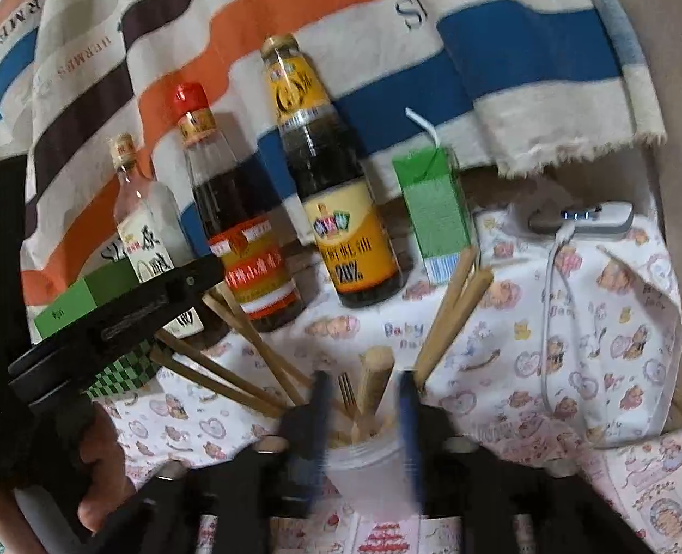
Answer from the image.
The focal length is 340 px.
Find the real distance, not the image one, between the surface at (231, 545) and the surface at (346, 203). Round it.
about 9 in
What distance separates the surface at (365, 510) from the camera? Round it.
about 9 in
Straight-line distance, the surface at (617, 470) to the surface at (79, 326)? Round it.
about 13 in
What's the depth of the surface at (231, 545) in this frame? Round it.
about 2 in
In this picture, how far from the camera is the surface at (346, 203)? Round it.
about 10 in
From where this photo was taken, how far away is the surface at (79, 326)? Round it.
about 3 in
Quick one: depth of the surface at (184, 263)? Round it.
about 13 in
